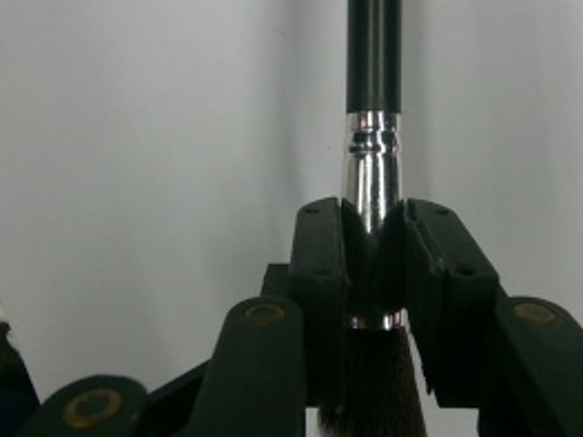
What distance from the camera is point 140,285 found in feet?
0.516

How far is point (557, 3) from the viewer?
0.137m

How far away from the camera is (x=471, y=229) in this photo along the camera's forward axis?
0.153 metres

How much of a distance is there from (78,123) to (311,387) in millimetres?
111

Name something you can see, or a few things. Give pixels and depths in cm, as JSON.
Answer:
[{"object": "makeup brush", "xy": [375, 156], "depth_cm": 8.9}]

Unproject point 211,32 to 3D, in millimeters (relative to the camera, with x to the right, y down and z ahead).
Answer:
(-23, -54, 140)

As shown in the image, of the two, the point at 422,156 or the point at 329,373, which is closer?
the point at 329,373

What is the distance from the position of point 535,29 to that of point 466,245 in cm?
9.5

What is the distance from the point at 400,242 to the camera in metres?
0.093

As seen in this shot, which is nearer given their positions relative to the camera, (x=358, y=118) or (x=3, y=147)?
(x=358, y=118)

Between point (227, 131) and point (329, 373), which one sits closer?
point (329, 373)

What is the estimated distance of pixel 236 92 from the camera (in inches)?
5.68

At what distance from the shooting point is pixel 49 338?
161 millimetres

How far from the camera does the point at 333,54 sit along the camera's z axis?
141mm

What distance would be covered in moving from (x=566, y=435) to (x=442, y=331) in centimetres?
2.7

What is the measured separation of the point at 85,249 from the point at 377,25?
114mm

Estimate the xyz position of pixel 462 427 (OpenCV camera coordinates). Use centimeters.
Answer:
(6.1, 7.5, 16.8)

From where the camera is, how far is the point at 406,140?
0.147 m
